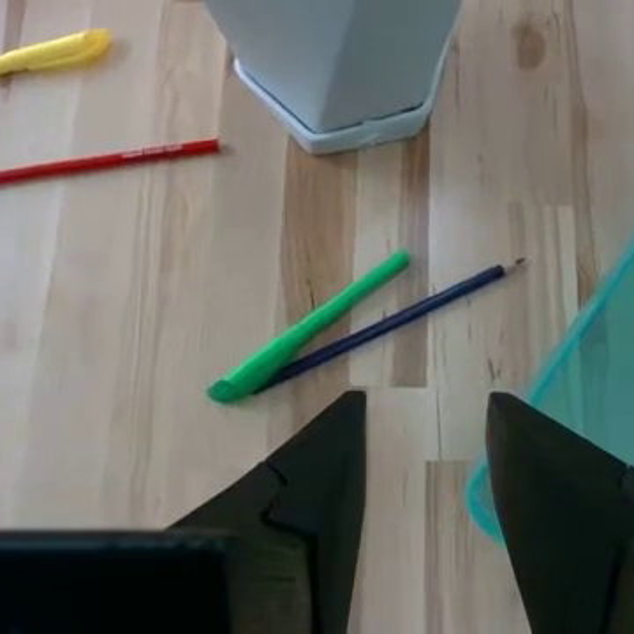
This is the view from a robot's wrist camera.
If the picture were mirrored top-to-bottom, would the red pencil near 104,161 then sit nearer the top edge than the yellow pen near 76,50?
Yes.
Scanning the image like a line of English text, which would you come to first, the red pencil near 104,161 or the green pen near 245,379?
The red pencil.
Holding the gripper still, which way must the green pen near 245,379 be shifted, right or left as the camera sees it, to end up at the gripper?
Right.
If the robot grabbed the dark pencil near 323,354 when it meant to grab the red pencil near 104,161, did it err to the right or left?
Right.
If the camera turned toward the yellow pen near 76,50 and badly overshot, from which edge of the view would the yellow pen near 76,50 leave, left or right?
Right.
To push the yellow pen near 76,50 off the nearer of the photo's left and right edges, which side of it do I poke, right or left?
Right.
